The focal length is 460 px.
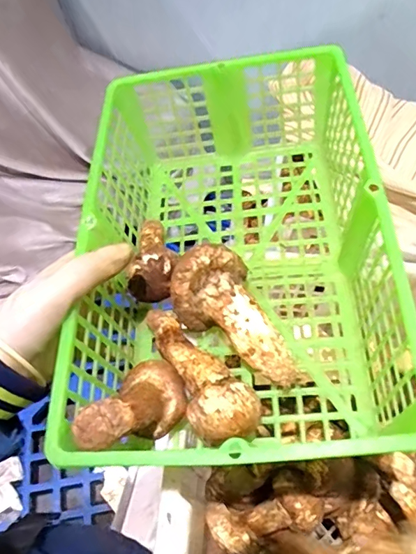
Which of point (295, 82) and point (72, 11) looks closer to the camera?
point (295, 82)

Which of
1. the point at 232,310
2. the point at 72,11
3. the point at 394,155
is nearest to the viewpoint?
the point at 232,310

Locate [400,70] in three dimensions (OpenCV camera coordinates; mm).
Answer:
(459, -494, 1081)

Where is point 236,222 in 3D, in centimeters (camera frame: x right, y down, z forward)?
(2.8, -5.2, 44.4)

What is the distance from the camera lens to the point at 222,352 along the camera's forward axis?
0.377 m

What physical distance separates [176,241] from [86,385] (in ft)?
0.581

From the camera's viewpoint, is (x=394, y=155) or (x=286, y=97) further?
(x=394, y=155)

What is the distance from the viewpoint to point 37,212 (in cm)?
136.8

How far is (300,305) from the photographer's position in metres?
0.382

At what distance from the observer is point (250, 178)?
0.467 meters

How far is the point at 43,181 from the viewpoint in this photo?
1.328 meters

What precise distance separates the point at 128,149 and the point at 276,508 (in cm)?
34.8

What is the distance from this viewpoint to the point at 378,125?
0.959 m

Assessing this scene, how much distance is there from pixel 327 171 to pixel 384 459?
273 millimetres

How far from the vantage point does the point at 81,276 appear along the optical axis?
30.2 cm

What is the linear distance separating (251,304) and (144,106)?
239 millimetres

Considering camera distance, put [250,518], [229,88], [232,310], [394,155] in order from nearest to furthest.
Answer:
[232,310]
[250,518]
[229,88]
[394,155]

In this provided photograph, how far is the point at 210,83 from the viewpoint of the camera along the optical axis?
1.395 ft

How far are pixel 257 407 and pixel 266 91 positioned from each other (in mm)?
292

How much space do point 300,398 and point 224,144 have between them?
267mm

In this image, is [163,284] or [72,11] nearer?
[163,284]

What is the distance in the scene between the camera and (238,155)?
48.1cm

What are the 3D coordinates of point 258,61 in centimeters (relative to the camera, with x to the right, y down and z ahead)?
(4.5, -19.3, 40.9)
